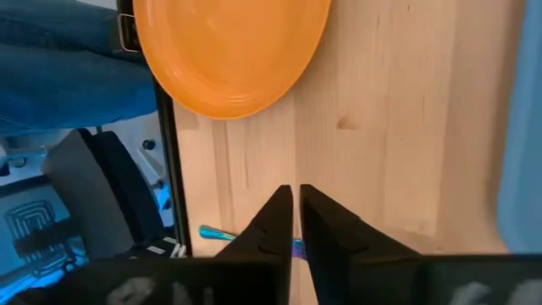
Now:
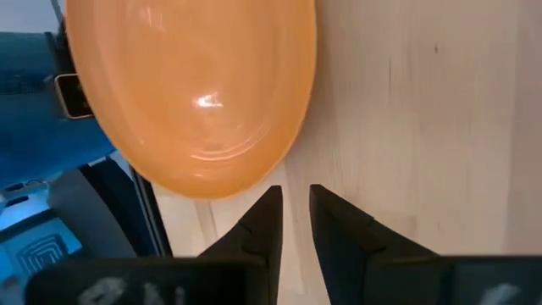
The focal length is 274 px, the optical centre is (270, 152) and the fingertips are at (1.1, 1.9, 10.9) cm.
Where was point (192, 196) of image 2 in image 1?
[212, 115]
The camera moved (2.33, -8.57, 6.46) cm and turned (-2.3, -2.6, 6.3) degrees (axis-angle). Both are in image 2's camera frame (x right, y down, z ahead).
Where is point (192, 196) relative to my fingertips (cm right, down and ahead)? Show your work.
Match in image 1: (212, 115)
Lens distortion: small
With the camera's turn undone = (212, 115) rotated by (2.3, 2.6, -6.3) degrees = (220, 110)
Parallax in y = 110 − 196 = -86 px
Pixels from centre = 110 − 152 = -42 px
Depth = (focal length × move down − pixels from centre × move ahead) / parallax = (274 × (-8.57) − (-42) × 6.46) / (-86) = (-2348.18 − (-271.32)) / (-86) = -2076.86 / (-86) = 24.1 cm
Right of the camera = (x − centre x) × depth / focal length = (192 − 270) × 24.1 / 274 = -6.9 cm
Down from the camera = (y − centre y) × depth / focal length = (196 − 152) × 24.1 / 274 = 3.9 cm
Offset = (right, down, depth) − fingertips = (-6.9, 3.9, 24.1) − (1.1, 1.9, 10.9) = (-8.0, 2.0, 13.2) cm
Between the fingers? no
